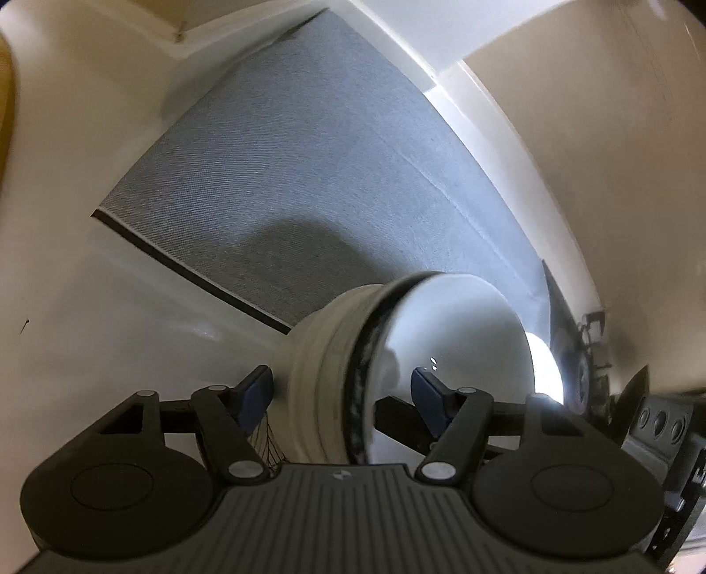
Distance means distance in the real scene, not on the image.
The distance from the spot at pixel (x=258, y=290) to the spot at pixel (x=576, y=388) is 0.53 meters.
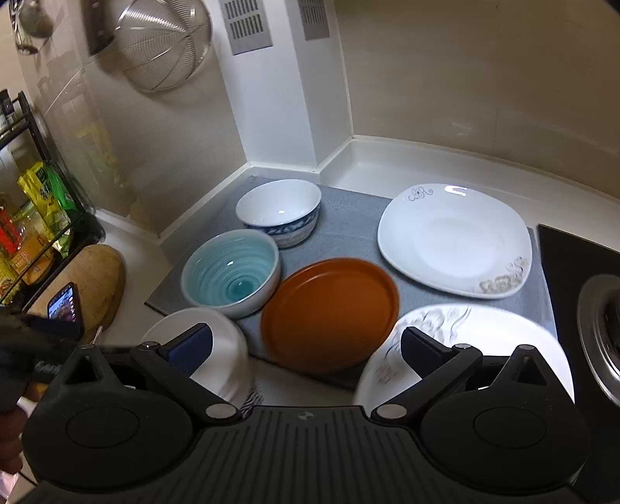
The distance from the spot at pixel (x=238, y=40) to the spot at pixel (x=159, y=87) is 0.14 meters.
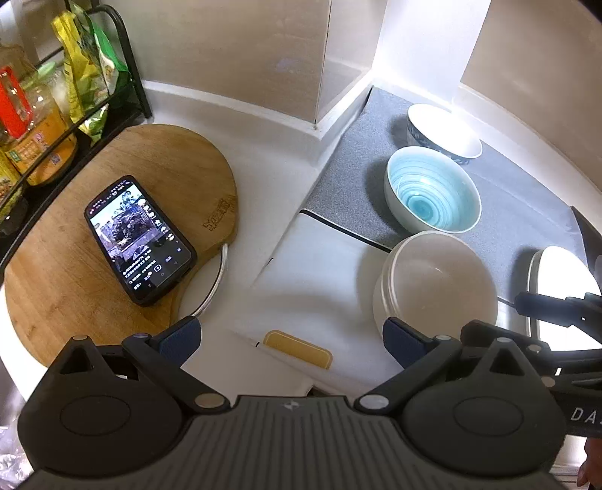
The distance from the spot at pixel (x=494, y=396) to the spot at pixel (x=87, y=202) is 0.40 meters.
